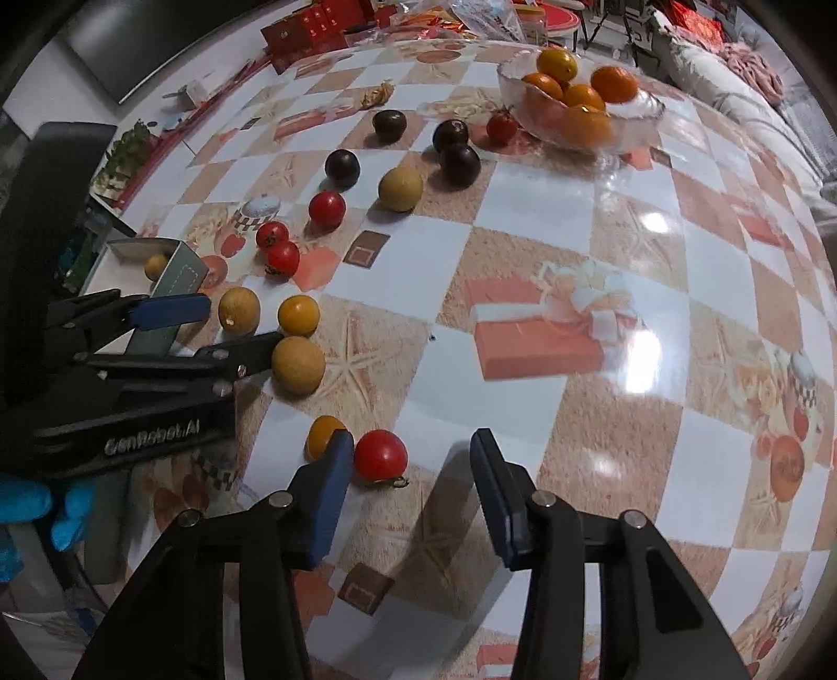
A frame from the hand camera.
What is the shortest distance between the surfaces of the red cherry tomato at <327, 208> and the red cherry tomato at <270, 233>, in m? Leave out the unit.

0.017

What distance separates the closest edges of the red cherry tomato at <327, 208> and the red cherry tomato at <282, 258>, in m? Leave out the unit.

0.019

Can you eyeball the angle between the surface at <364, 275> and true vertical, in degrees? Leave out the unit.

90

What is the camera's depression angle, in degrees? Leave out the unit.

67

